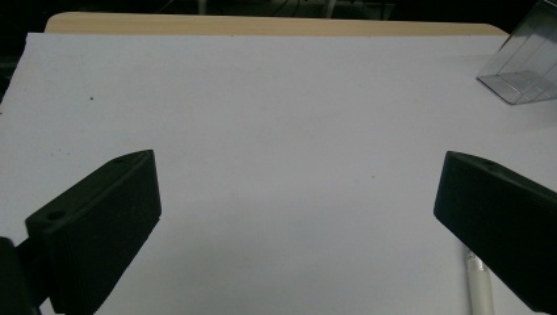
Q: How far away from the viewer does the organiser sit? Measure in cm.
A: 34.9 centimeters
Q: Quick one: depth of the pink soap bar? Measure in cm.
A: I don't see a pink soap bar.
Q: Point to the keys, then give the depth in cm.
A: I can't find the keys in this picture.
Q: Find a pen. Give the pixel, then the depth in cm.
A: [480, 289], 18.4 centimeters
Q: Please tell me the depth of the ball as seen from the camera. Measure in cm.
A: I can't spot any ball.
